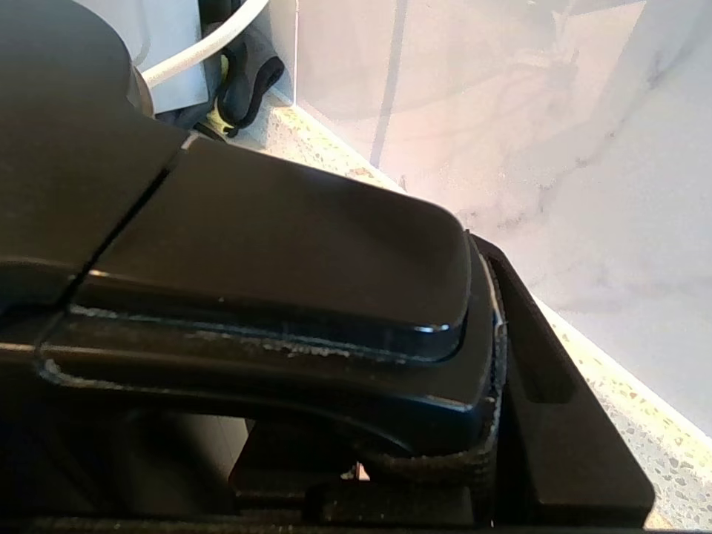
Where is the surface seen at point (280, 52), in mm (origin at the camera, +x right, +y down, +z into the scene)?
(-60, -170, 378)

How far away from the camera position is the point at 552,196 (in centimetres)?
22.9

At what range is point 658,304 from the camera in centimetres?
20.8

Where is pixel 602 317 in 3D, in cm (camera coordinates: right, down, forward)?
(12.5, 2.6, 23.5)

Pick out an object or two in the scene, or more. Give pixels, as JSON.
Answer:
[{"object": "handle", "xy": [274, 245]}]

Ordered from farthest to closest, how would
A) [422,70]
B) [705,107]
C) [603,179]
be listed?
[422,70] > [603,179] > [705,107]

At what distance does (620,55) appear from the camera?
179 mm

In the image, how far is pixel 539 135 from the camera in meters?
0.222

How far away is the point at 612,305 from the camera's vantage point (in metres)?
0.228

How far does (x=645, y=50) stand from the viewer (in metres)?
0.171

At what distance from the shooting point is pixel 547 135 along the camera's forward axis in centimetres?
21.8

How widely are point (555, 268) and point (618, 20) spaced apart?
116 mm

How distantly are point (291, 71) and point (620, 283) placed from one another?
0.944 feet

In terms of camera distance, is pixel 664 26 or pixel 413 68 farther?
pixel 413 68

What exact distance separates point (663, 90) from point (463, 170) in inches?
4.45

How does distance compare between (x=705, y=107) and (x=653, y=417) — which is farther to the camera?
(x=653, y=417)

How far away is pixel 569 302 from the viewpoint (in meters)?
0.244
